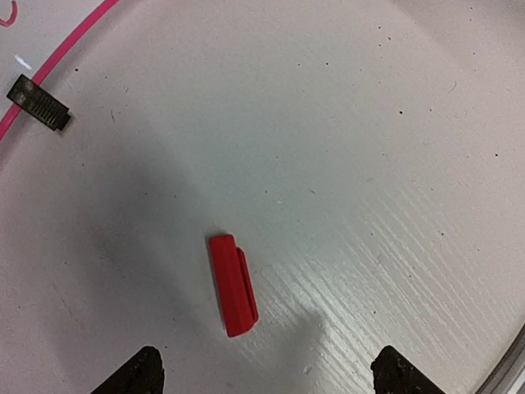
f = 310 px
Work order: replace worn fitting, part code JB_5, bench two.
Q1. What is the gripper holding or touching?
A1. The gripper doesn't appear to be holding anything.

Q2. Is 1 in more than the distance from the fingertips to the red cap located at (232, 285)? (Y/N)
A2. N

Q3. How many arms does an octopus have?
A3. Eight arms

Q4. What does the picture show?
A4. A speckled, scuffed pale surface with a small red piece in the middle, a dark ribbed piece near a pink line at the upper left, and two dark gripper tips at the bottom edge.

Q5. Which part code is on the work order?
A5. The part code is JB_5.

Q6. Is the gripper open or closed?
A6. It's open.

